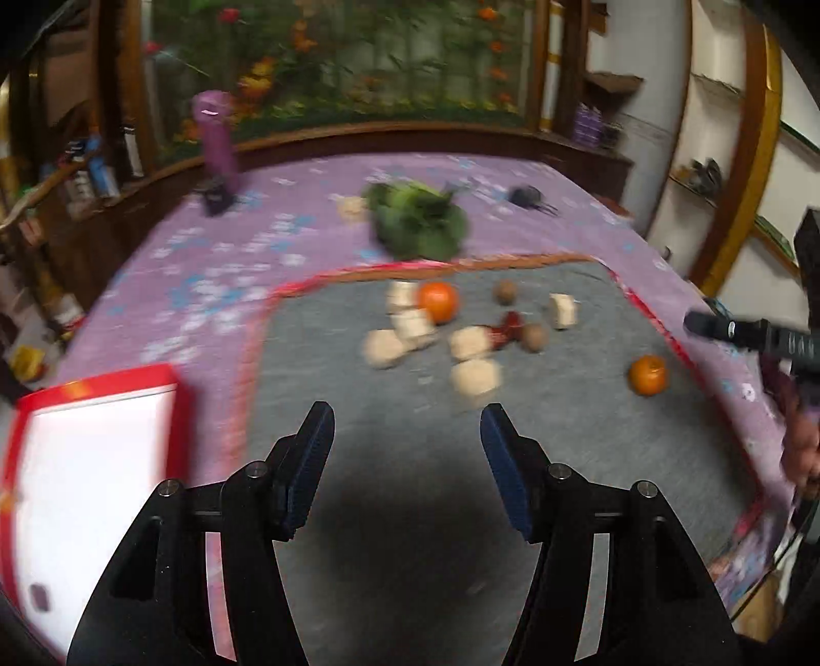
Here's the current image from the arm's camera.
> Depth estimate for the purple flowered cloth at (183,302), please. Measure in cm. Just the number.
29.0
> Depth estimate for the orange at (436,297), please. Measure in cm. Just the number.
24.3
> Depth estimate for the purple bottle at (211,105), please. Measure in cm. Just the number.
36.4
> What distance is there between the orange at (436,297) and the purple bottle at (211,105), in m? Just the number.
0.536
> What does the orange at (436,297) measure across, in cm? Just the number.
3.3
